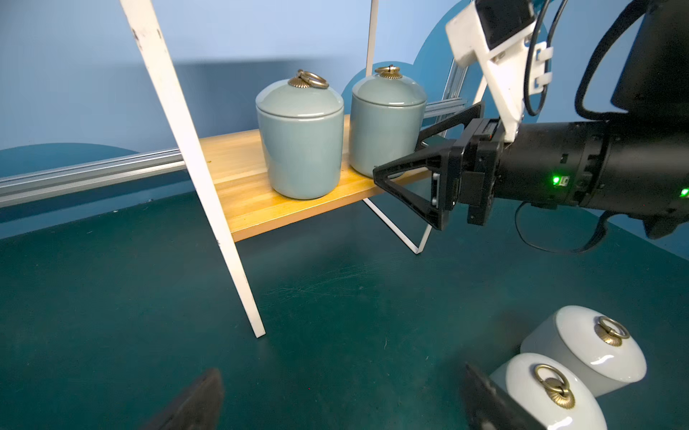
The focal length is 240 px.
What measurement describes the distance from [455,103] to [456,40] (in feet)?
2.116

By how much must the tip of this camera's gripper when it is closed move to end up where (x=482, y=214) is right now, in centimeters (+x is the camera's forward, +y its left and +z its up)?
(8.0, -10.3, 6.2)

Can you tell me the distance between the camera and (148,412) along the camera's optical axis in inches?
9.56

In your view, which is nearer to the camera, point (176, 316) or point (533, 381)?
point (533, 381)

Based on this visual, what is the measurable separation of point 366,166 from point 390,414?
0.246 meters

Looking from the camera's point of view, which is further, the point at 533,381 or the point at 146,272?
the point at 146,272

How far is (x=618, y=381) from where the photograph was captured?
21.9 centimetres

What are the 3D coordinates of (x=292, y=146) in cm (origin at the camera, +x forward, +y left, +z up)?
(19.3, 3.9, 6.4)

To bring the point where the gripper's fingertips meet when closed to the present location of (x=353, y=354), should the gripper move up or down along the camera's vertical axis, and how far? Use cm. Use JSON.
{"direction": "down", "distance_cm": 8.9}

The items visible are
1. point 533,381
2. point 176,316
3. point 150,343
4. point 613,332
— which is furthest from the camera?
point 176,316

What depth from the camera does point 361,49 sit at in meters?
0.558

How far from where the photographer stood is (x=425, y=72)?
696 mm

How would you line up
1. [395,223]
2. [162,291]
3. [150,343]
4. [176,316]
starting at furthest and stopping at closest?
1. [395,223]
2. [162,291]
3. [176,316]
4. [150,343]

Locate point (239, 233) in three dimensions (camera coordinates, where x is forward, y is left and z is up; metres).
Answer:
(0.203, 0.085, -0.002)

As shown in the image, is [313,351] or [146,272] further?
[146,272]

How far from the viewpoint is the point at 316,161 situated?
0.205 m

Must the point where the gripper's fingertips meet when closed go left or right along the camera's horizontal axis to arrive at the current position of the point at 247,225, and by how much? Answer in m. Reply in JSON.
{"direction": "left", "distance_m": 0.079}

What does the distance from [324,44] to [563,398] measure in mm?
624

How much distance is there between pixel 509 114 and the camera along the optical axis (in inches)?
6.15

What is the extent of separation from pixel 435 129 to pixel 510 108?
96 millimetres

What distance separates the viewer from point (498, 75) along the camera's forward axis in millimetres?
152

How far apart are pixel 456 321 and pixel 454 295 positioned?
0.128ft

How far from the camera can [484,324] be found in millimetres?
327

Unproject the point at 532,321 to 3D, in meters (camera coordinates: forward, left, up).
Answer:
(0.334, -0.267, -0.116)

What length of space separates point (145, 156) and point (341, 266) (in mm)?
380

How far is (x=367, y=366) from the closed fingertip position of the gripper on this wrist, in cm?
21.5

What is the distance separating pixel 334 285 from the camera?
0.355 m
